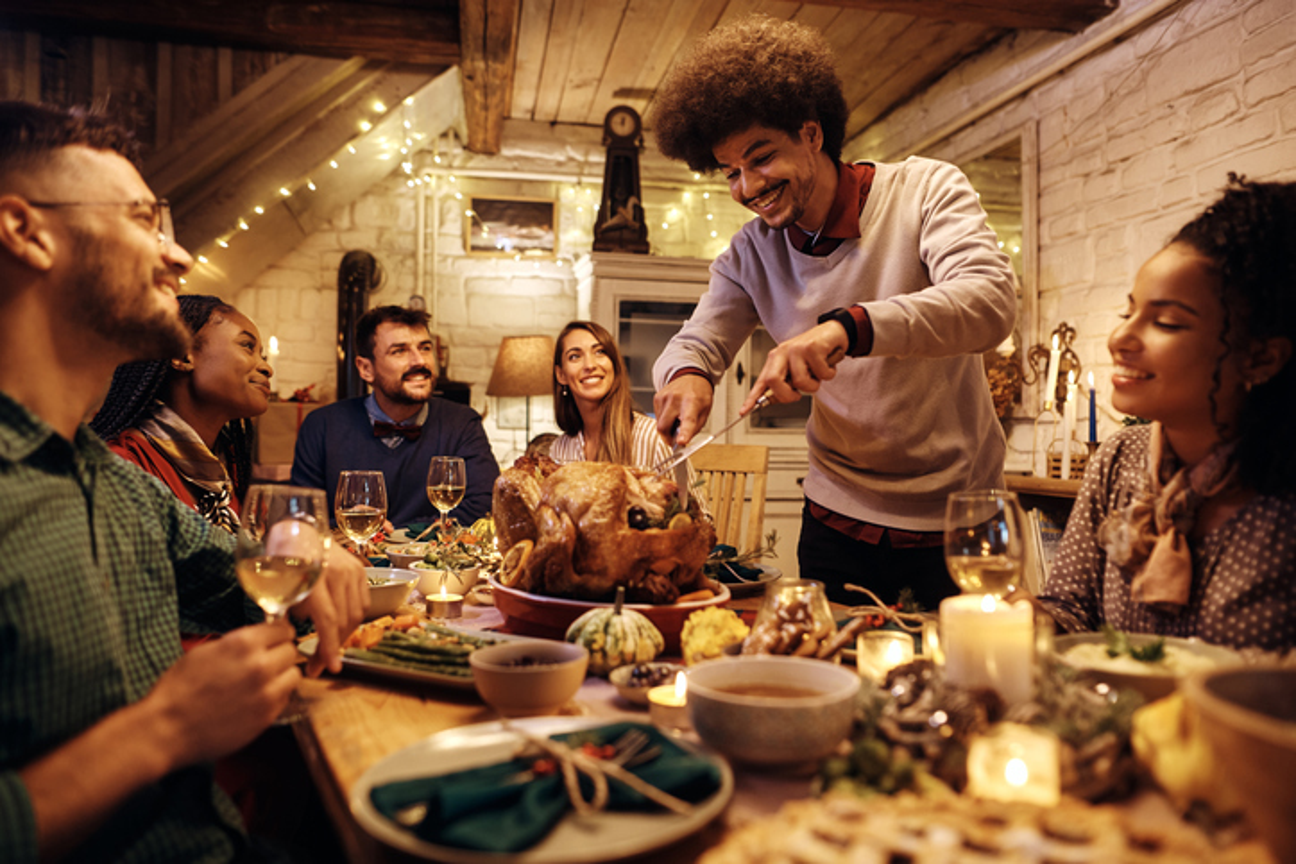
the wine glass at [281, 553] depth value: 97.7 cm.
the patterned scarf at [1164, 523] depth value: 114.6 cm.
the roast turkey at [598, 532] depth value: 128.1 cm.
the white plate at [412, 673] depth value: 109.0 cm.
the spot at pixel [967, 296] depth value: 147.2 cm.
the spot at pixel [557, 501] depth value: 133.1 cm.
